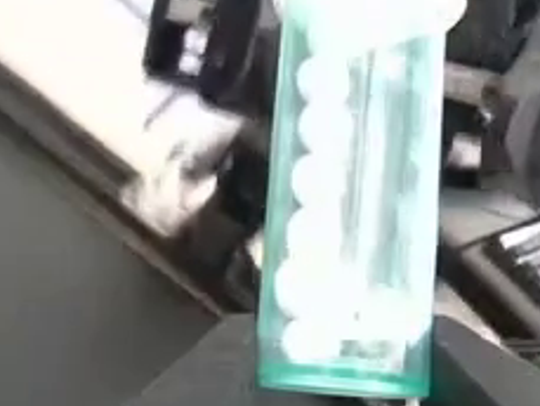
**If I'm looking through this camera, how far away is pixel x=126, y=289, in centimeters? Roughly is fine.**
56 centimeters

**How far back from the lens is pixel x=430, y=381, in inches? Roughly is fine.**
4 inches

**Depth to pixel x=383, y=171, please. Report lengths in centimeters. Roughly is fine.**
10 centimeters

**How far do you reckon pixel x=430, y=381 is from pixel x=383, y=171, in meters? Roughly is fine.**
0.03 meters

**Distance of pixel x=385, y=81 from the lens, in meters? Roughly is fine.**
0.11 meters

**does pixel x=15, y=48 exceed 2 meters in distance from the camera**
no

